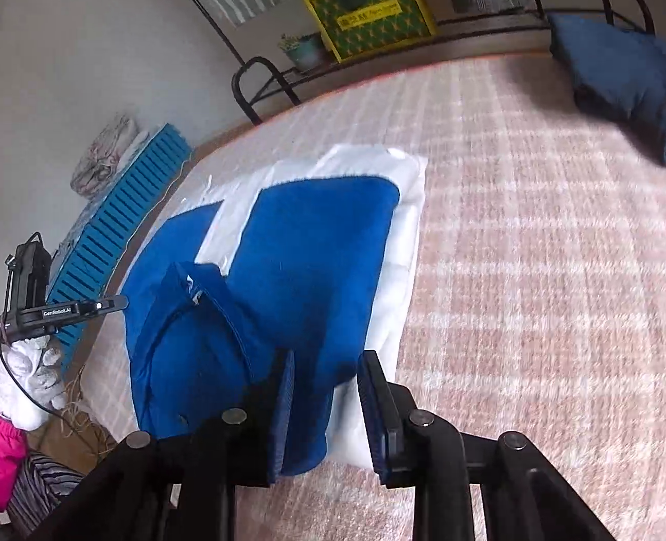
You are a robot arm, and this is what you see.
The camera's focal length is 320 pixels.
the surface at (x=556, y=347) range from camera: 6 in.
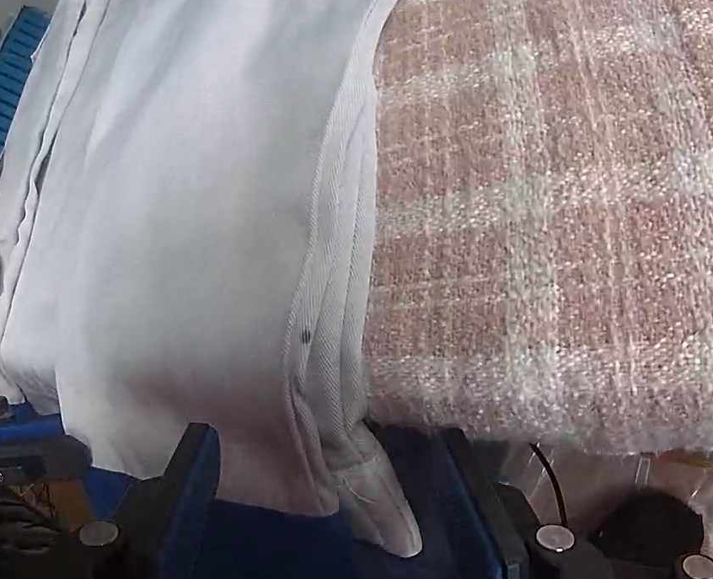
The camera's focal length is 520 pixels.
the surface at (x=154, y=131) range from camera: 8 in.
